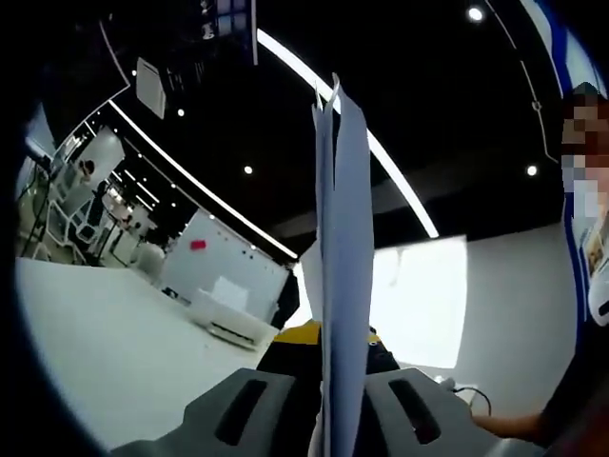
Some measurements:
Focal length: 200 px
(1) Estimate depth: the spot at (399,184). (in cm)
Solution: 202 cm.
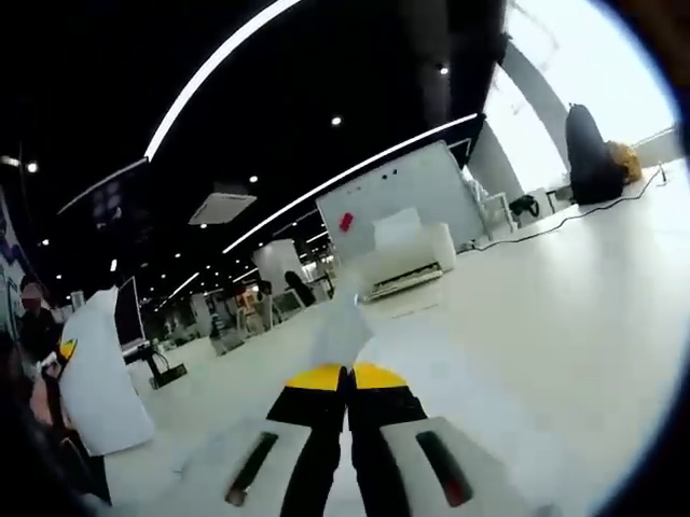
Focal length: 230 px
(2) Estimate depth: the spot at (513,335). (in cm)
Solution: 19 cm.
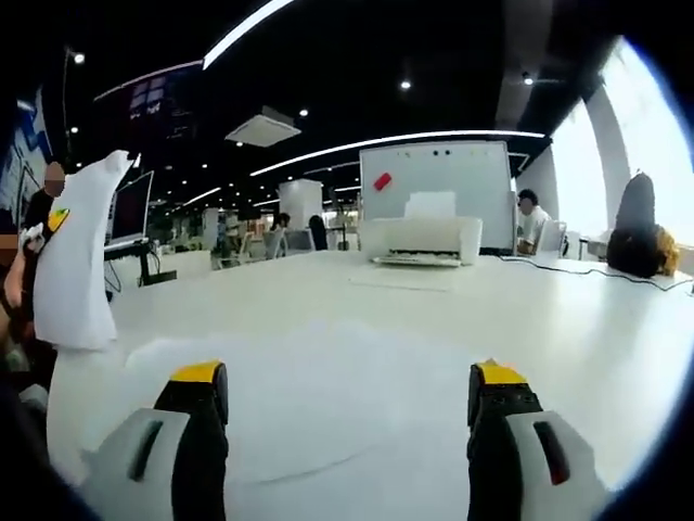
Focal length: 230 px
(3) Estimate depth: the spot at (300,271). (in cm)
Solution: 65 cm.
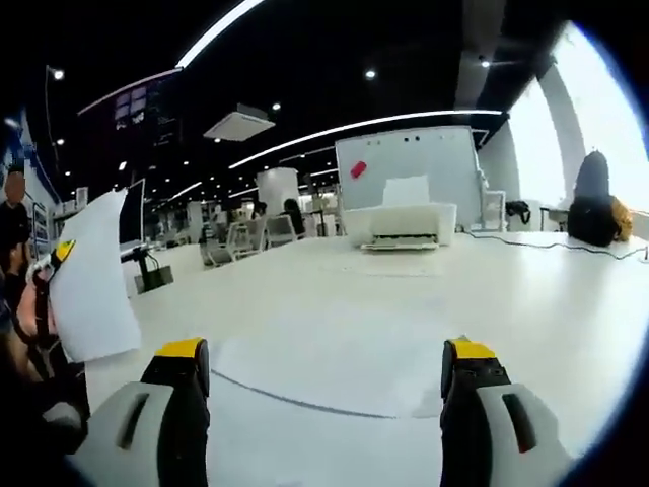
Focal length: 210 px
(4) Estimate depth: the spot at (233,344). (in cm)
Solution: 25 cm.
